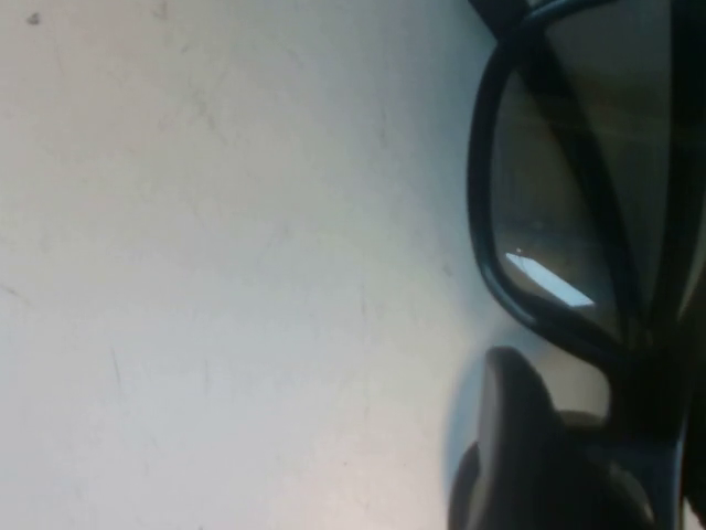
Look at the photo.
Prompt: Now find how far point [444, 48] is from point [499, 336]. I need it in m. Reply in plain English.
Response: They're about 0.061 m apart.

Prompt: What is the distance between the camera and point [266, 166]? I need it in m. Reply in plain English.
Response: Roughly 0.139 m.

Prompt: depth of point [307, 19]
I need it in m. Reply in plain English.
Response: Point [307, 19] sits about 0.130 m away.

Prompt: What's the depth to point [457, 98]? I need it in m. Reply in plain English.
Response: 0.132 m from the camera.

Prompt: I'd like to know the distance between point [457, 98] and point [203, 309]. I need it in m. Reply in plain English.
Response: About 0.070 m.

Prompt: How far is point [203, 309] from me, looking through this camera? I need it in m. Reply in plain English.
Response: About 0.149 m from the camera.

